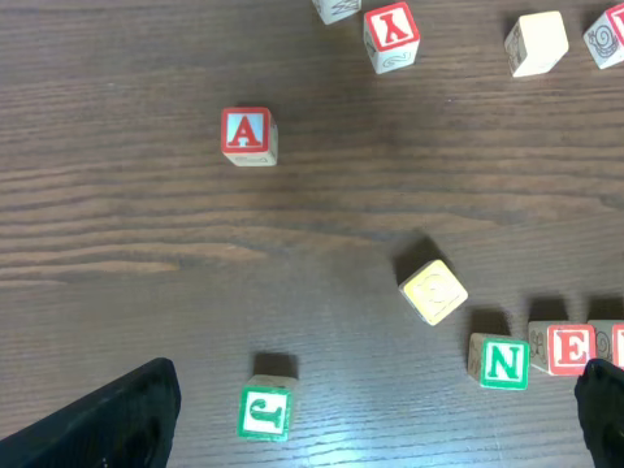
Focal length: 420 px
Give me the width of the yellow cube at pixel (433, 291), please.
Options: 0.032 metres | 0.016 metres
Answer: 0.032 metres
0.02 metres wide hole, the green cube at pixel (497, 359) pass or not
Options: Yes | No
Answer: No
